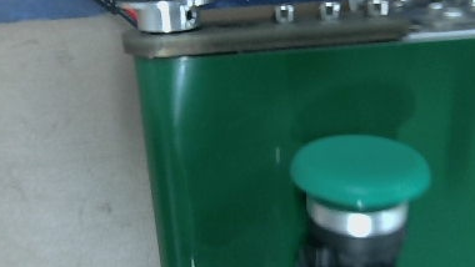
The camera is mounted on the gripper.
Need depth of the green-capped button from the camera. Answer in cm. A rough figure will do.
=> About 17 cm
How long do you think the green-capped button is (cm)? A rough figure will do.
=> About 4 cm
